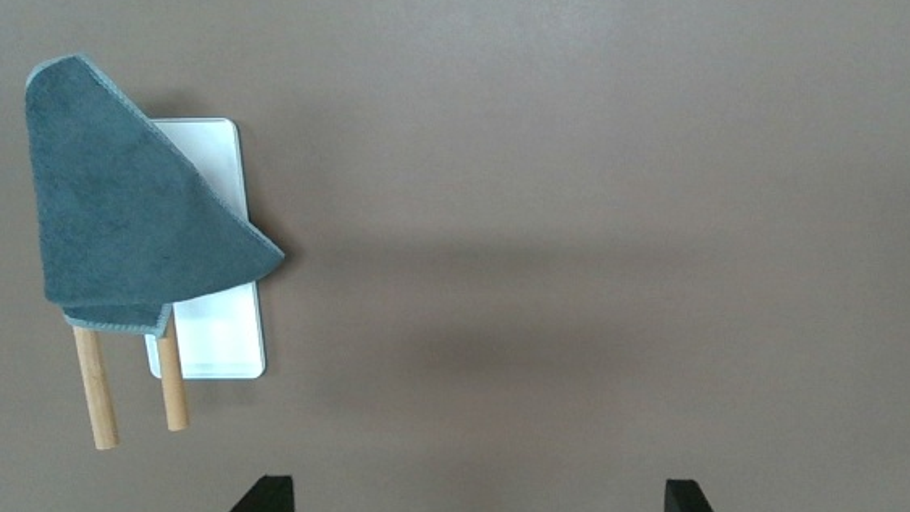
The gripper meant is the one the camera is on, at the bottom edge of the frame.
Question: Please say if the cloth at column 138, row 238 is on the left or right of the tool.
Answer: Left

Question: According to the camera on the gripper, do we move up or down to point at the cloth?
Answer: Up

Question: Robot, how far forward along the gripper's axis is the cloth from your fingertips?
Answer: Approximately 28.1 centimeters

